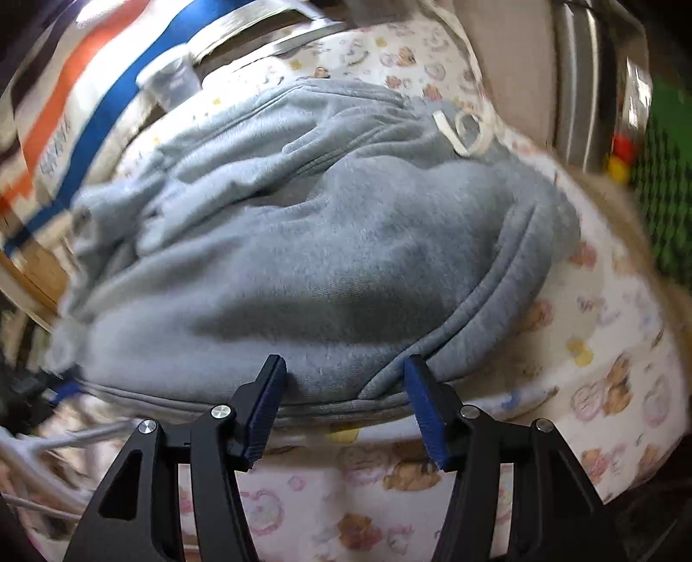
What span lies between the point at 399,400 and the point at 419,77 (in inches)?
16.25

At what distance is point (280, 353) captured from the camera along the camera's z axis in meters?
0.112

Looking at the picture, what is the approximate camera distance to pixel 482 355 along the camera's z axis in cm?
9.5

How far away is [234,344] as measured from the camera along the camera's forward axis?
11.5 cm

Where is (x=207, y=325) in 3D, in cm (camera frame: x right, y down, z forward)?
(-6.8, 1.7, 11.7)

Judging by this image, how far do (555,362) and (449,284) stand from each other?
69mm

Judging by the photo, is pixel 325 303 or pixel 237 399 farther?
pixel 325 303

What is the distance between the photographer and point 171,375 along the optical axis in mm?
104

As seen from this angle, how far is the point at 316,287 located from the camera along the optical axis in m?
0.110

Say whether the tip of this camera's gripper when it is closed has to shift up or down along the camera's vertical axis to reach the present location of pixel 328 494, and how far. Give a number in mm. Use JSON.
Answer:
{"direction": "down", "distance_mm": 54}

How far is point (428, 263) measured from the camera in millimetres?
107

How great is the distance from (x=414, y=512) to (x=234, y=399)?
8.8 centimetres

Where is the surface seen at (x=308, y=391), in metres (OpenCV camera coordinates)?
(-0.016, 0.042, 0.104)

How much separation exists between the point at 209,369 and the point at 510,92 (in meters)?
0.420

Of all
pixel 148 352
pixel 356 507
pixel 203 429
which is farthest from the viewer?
pixel 148 352

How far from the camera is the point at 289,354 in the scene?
0.112 metres

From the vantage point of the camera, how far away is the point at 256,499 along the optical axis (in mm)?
95

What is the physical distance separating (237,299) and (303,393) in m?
0.052

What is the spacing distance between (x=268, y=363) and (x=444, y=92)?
16.29 inches

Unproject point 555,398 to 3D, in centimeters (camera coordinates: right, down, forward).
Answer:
(9.7, 5.0, 8.7)

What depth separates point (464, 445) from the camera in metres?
0.060

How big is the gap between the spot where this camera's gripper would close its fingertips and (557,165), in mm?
241

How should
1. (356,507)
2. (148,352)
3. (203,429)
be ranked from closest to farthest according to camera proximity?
1. (203,429)
2. (356,507)
3. (148,352)

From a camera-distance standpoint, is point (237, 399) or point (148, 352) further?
point (148, 352)

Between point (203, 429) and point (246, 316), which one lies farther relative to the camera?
point (246, 316)

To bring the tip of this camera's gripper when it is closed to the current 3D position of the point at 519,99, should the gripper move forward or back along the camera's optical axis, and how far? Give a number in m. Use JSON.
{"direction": "forward", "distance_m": 0.084}

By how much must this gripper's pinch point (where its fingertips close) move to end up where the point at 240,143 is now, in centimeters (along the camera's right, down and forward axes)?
(-9.7, -16.9, 7.0)
